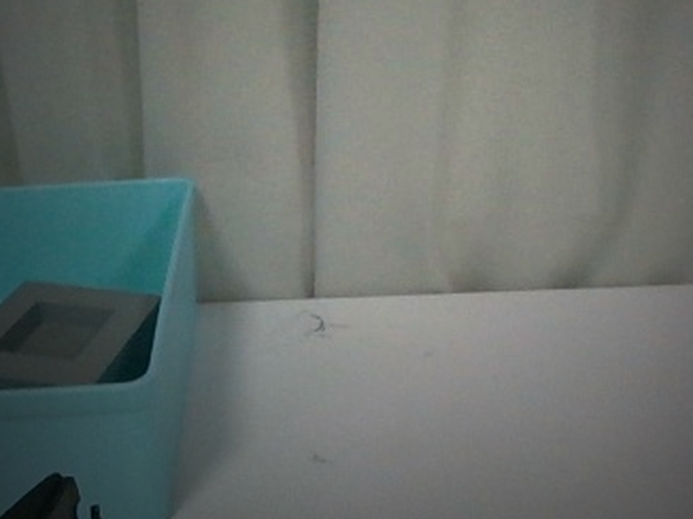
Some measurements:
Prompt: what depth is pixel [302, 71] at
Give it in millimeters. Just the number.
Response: 548

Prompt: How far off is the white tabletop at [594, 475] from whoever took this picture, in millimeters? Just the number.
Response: 472

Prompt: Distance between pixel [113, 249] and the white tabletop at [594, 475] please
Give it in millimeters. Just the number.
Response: 345

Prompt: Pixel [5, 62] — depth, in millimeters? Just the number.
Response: 520

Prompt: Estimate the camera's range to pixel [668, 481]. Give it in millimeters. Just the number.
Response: 470

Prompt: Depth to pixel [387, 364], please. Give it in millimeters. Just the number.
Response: 559

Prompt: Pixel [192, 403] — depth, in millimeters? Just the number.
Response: 522

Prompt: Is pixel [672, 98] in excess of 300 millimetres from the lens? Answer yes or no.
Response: Yes

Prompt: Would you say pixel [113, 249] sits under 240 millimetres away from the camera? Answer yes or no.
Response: No

